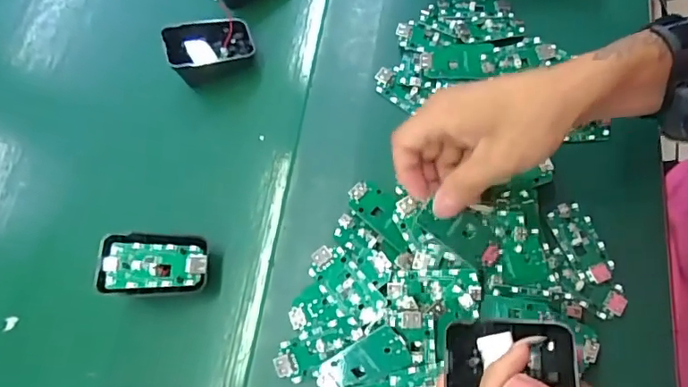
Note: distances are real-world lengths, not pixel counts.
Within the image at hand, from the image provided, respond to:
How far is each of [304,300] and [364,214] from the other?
76 millimetres

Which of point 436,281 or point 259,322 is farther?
point 259,322

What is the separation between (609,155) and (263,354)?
1.022ft

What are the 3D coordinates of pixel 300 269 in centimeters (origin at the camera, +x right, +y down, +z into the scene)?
(-2.9, 5.5, 38.5)

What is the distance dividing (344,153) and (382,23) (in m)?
0.127

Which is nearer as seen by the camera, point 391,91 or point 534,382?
point 534,382

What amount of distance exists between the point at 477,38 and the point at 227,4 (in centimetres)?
23.5

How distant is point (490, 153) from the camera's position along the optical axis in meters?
0.309

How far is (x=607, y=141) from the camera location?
399 millimetres

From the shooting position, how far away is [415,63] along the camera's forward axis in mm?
435

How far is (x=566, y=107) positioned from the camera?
291mm

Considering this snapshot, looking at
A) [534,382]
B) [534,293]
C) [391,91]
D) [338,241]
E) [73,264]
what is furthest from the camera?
[73,264]

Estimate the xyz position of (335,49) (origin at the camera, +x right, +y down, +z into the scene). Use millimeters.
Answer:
(-5, -124, 448)

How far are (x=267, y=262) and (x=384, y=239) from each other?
0.091 m

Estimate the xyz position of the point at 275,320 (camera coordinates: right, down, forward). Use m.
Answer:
(-0.046, 0.090, 0.381)

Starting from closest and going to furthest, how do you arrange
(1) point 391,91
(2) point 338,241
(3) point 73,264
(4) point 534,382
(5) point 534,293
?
1. (4) point 534,382
2. (5) point 534,293
3. (2) point 338,241
4. (1) point 391,91
5. (3) point 73,264

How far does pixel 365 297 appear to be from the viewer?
0.362 metres

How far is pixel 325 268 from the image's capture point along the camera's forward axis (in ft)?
1.240

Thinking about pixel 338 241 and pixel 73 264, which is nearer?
pixel 338 241

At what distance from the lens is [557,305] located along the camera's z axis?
349 mm

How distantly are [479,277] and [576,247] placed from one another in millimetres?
87

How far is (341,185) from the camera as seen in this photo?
1.348 ft

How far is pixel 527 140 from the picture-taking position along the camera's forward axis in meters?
0.300
